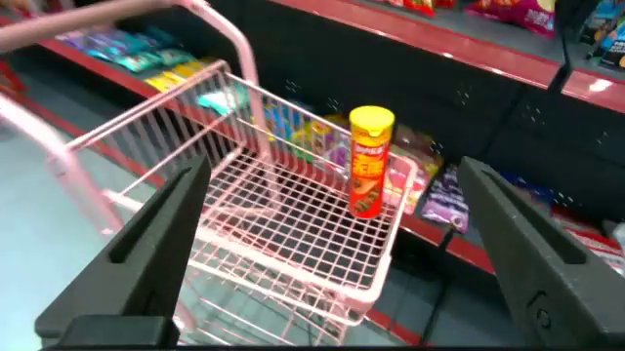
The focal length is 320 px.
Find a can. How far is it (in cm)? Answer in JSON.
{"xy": [371, 160], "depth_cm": 52.8}
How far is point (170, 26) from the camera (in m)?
1.198
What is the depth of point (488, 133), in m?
0.871
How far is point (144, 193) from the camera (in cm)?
132.4
